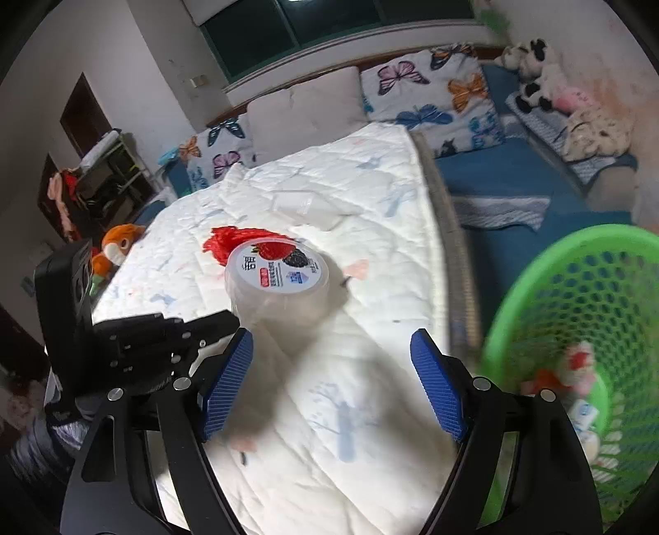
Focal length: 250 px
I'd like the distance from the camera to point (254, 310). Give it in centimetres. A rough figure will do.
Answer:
about 19 cm
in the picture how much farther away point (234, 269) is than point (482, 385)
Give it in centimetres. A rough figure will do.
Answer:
about 12 cm
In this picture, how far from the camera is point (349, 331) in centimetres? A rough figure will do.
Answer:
about 20 cm
